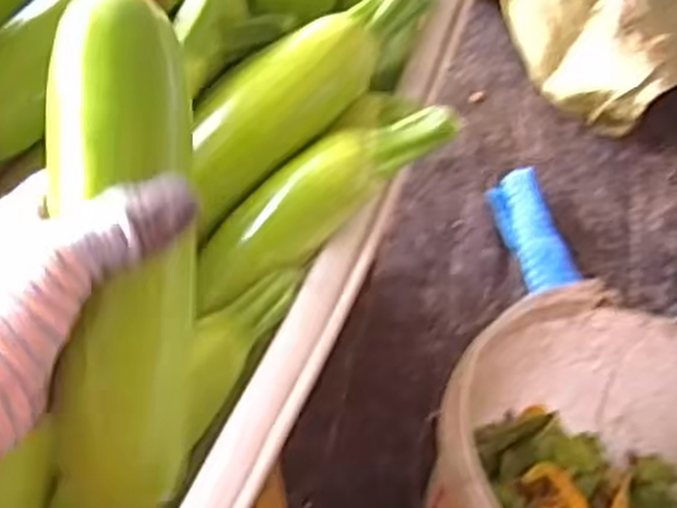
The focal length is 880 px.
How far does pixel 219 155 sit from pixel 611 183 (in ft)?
2.35

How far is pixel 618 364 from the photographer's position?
2.399 ft

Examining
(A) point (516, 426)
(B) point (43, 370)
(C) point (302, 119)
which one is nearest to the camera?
(B) point (43, 370)

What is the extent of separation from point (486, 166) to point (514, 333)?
42.8 cm

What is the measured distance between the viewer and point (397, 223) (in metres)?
1.01

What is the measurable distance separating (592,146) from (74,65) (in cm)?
88.7

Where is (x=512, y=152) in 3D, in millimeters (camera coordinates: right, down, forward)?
(213, -128, 1112)

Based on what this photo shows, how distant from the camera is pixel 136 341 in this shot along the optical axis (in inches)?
13.05

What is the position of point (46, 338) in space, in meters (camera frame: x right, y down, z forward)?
(-0.103, 0.030, 0.302)

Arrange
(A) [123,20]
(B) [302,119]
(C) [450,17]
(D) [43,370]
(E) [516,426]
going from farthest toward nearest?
(E) [516,426]
(C) [450,17]
(B) [302,119]
(A) [123,20]
(D) [43,370]

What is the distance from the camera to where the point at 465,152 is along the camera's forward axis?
1.07 m

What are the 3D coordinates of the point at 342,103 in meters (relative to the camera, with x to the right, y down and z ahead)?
(0.002, -0.089, 0.515)

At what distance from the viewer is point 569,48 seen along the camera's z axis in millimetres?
1096

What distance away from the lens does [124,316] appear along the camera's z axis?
328mm

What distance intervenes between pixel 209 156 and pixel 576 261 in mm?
596

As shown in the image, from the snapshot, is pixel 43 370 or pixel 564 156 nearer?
pixel 43 370

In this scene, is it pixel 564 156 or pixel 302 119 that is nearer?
pixel 302 119

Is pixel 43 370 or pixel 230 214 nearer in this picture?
pixel 43 370

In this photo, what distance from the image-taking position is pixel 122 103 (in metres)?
0.34

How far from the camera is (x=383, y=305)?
92.7cm

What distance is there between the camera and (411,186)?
105.8cm

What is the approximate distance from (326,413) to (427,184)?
33.4 cm

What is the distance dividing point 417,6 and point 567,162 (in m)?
0.61
